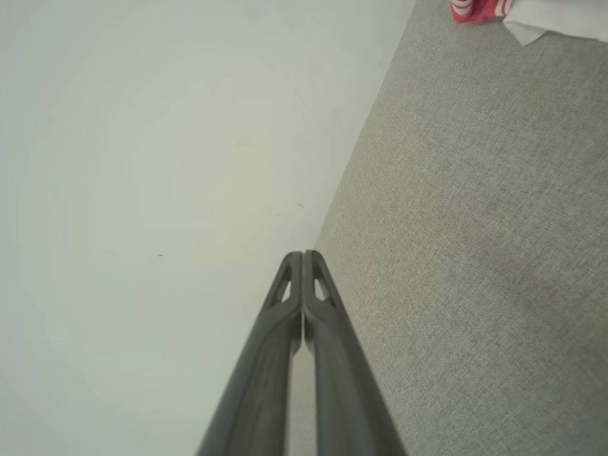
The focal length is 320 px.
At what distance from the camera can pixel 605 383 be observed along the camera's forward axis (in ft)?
0.35

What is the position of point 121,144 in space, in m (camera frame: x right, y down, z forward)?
(-0.305, -0.139, 0.539)

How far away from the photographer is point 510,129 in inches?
7.20

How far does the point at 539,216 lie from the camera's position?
0.485 ft

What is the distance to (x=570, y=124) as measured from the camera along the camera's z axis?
0.15 meters

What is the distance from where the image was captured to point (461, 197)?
0.21 meters

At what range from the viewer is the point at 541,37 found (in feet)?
0.59

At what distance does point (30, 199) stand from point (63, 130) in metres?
0.13

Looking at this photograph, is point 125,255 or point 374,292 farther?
point 125,255

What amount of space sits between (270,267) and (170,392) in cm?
42.5

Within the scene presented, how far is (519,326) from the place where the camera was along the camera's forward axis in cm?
14.3

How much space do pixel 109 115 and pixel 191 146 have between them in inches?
5.04

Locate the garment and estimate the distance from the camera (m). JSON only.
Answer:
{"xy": [599, 18], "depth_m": 0.143}

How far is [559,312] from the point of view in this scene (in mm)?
128

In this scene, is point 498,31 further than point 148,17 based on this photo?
No

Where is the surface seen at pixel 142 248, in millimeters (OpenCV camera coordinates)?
(-318, 40, 625)

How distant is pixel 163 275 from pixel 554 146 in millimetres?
671

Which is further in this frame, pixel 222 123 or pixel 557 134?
pixel 222 123
